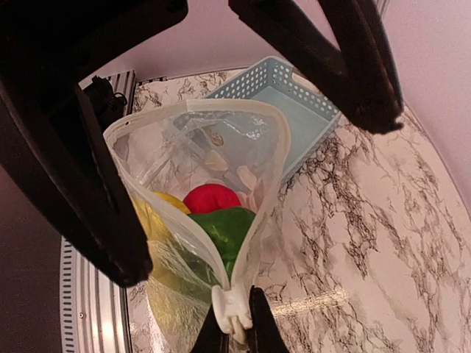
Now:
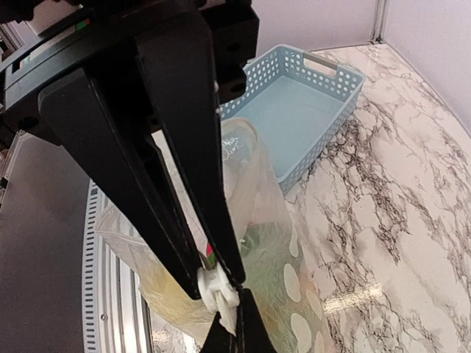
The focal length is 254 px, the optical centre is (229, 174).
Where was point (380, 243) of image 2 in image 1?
[349, 258]
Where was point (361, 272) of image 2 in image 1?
[330, 284]
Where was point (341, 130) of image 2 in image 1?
[321, 147]
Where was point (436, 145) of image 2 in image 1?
[410, 169]
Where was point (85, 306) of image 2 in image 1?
[62, 303]
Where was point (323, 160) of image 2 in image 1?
[302, 175]
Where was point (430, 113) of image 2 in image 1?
[407, 137]
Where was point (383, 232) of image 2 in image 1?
[353, 248]
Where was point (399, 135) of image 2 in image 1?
[376, 157]
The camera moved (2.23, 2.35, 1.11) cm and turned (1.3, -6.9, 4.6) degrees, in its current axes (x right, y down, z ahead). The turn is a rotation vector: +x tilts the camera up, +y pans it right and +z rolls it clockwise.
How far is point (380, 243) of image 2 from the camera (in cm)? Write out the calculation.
In image 1: (349, 258)
Lens distortion: too large to triangulate
Estimated depth ≈ 32.9 cm
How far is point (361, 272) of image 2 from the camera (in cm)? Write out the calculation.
In image 1: (330, 284)
Lens distortion: too large to triangulate
Estimated depth ≈ 31.4 cm
